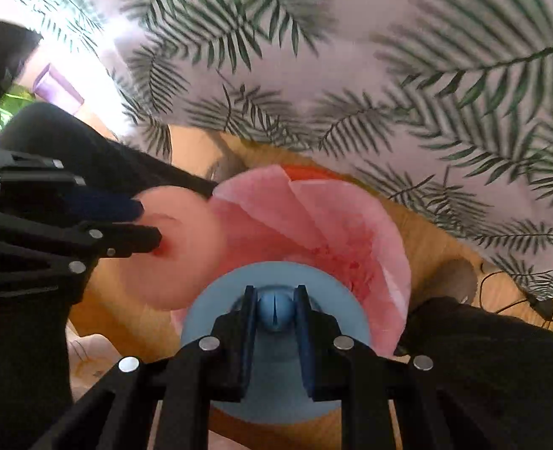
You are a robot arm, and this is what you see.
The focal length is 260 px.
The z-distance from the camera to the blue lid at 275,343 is eleven centimetres.
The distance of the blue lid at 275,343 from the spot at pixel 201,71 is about twenty-three centimetres.
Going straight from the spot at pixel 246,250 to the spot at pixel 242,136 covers twenty-one centimetres.
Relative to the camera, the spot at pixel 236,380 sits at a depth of six centimetres.
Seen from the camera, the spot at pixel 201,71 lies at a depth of twenty centimetres.
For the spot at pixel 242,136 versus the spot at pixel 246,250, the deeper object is the spot at pixel 246,250.
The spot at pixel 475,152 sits thirteen centimetres from the camera.
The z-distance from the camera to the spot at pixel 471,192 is seventeen centimetres.
